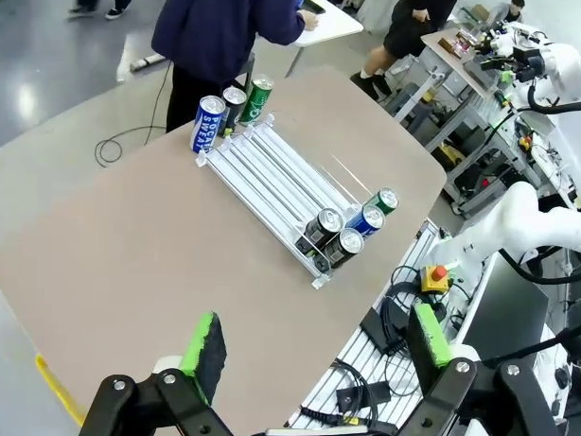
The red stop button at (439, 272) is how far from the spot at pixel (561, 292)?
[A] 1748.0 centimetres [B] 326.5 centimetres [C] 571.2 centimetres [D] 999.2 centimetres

[B] 326.5 centimetres

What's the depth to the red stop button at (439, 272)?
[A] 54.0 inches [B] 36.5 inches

[B] 36.5 inches

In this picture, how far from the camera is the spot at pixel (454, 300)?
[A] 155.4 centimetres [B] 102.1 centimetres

[B] 102.1 centimetres

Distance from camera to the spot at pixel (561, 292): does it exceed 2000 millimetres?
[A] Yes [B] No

[A] Yes

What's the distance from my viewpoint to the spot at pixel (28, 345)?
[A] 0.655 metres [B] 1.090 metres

[B] 1.090 metres

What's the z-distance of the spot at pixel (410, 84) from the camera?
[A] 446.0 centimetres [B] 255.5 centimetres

[B] 255.5 centimetres

